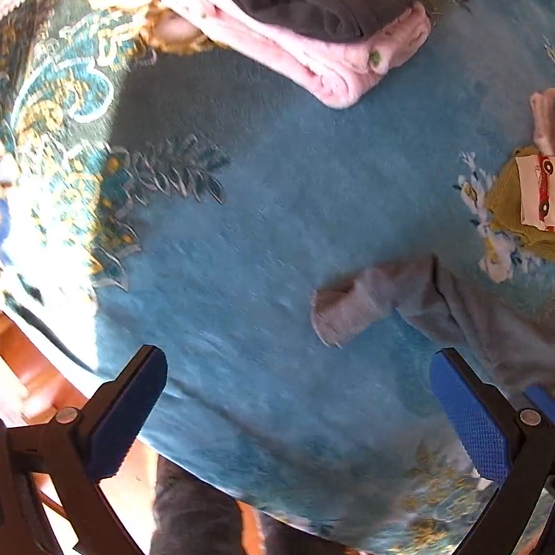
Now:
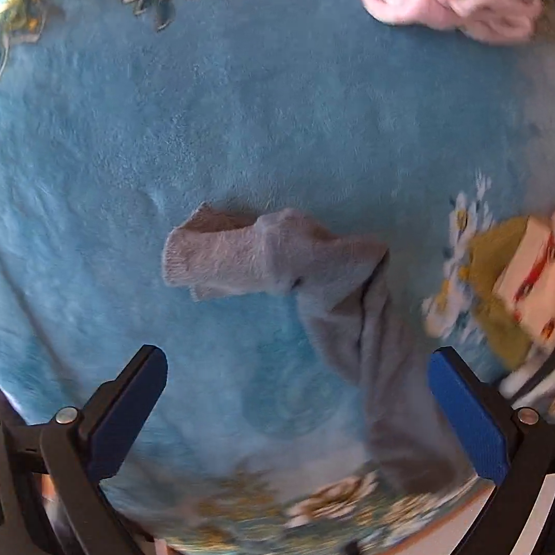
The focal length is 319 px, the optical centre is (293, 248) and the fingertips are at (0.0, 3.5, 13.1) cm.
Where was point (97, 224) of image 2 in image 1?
[256, 337]
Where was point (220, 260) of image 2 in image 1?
[349, 317]
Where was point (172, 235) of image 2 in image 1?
[313, 318]
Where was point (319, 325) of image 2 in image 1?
[420, 319]
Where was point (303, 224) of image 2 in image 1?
[382, 274]
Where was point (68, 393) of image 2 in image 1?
[280, 458]
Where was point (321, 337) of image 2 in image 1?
[426, 326]
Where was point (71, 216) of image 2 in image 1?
[236, 342]
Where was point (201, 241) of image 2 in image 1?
[332, 312]
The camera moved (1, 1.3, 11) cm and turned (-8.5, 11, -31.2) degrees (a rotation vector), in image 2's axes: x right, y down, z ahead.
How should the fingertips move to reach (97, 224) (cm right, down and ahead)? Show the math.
In image 1: (256, 337)
Lens distortion: too large to triangulate
Estimated depth ~ 18.0 cm
Right of the camera ~ -12.8 cm
Down from the camera ~ -1.6 cm
Offset = (right, down, depth) - fingertips = (-12.8, -1.6, 18.0) - (0.0, 3.5, 13.1) = (-12.8, -5.1, 4.9) cm
Would the fingertips close on that exact spot? no
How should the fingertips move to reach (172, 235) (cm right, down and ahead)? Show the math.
In image 1: (313, 318)
Lens distortion: too large to triangulate
Estimated depth ~ 19.0 cm
Right of the camera ~ -7.6 cm
Down from the camera ~ -0.9 cm
Offset = (right, down, depth) - fingertips = (-7.6, -0.9, 19.0) - (0.0, 3.5, 13.1) = (-7.6, -4.4, 5.9) cm
Would the fingertips close on that exact spot? no
